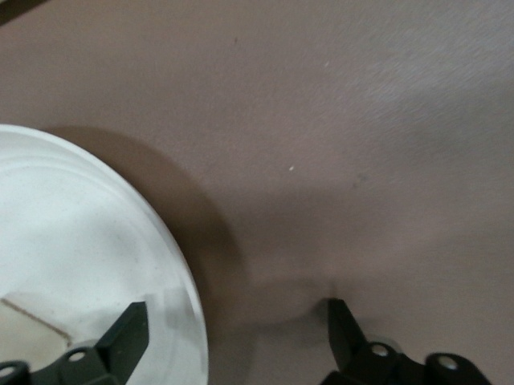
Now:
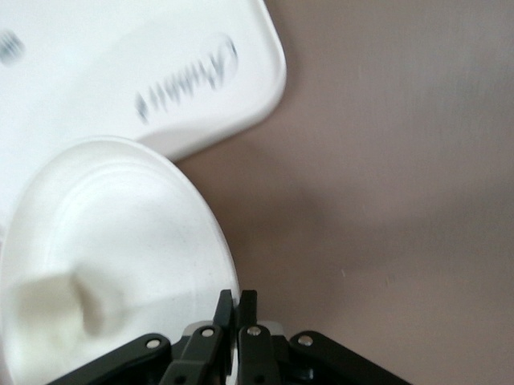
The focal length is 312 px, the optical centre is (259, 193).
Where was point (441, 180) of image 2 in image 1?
[453, 21]
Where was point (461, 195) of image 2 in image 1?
[483, 45]
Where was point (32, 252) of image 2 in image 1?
out of view
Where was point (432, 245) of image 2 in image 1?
[432, 127]
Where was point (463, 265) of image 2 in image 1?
[477, 161]
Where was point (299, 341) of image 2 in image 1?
on the gripper
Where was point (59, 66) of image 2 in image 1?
out of view
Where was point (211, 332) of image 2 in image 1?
on the gripper
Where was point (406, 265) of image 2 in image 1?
[392, 160]
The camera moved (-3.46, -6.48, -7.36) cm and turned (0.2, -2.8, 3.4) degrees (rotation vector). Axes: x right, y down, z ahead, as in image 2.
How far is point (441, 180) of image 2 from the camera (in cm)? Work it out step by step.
Same point in image 1: (453, 21)
Lens distortion: small
With the camera's turn undone = (453, 21) rotated by (-0.2, 2.8, -3.4) degrees = (463, 5)
Parallax in y = 5 - 180 = -175 px
Pixels from centre = 5 - 193 = -188 px
Depth = (focal length * move down - pixels from centre * move ahead) / parallax = (312 * (-6.48) - (-188) * (-7.36)) / (-175) = (-2021.76 - 1383.68) / (-175) = -3405.44 / (-175) = 19.5 cm
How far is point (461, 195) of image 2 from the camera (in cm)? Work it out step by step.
Same point in image 1: (483, 45)
Lens distortion: small
With the camera's turn undone = (483, 45) rotated by (-0.2, 2.8, -3.4) degrees = (497, 27)
Parallax in y = 27 - 195 = -168 px
Pixels from centre = 27 - 193 = -166 px
Depth = (focal length * move down - pixels from centre * move ahead) / parallax = (312 * (-6.48) - (-166) * (-7.36)) / (-168) = (-2021.76 - 1221.76) / (-168) = -3243.52 / (-168) = 19.3 cm
